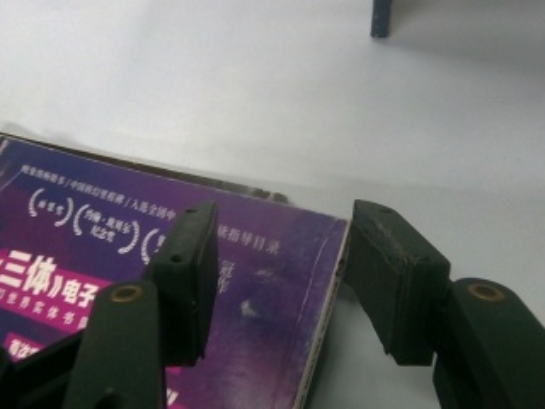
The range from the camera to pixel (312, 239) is 10.3 cm.
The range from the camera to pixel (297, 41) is 16.2 cm.
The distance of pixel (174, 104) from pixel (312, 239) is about 11.2 cm.
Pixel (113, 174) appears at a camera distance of 16.1 cm.
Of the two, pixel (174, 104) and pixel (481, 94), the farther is pixel (174, 104).
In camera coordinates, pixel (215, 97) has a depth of 17.1 cm.
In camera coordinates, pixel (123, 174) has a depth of 15.9 cm.
